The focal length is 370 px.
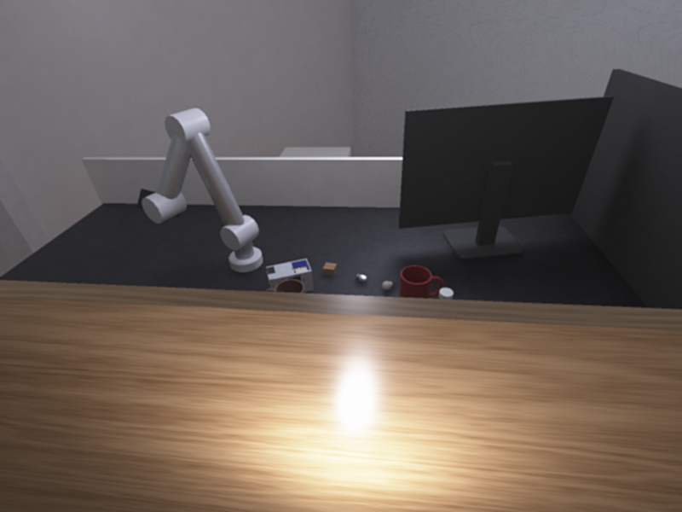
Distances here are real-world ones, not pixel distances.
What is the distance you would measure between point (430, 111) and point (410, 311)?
83.8 cm

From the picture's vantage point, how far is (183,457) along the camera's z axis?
403 millimetres

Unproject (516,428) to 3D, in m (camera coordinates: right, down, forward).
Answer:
(0.146, 0.143, 0.305)

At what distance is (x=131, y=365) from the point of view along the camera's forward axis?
0.314 metres

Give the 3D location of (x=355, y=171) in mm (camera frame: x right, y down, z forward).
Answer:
(56, -317, 1385)

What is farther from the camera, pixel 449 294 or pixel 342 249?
pixel 342 249

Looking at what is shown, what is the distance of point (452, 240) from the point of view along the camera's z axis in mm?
1222

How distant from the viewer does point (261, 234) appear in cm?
132.4

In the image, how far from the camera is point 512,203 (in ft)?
3.749

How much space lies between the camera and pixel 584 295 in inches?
39.00

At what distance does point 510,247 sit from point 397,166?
1.591 ft

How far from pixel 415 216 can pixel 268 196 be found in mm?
642

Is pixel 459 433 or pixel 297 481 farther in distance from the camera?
pixel 297 481

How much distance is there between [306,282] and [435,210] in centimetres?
45.3

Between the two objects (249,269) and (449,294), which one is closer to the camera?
(449,294)

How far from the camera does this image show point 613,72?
112.0 centimetres

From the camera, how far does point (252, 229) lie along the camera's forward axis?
1.103 metres

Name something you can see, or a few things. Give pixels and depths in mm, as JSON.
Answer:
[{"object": "monitor", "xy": [495, 167], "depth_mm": 1038}, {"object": "box", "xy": [291, 273], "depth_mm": 1007}, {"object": "mug", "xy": [417, 276], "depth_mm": 989}]
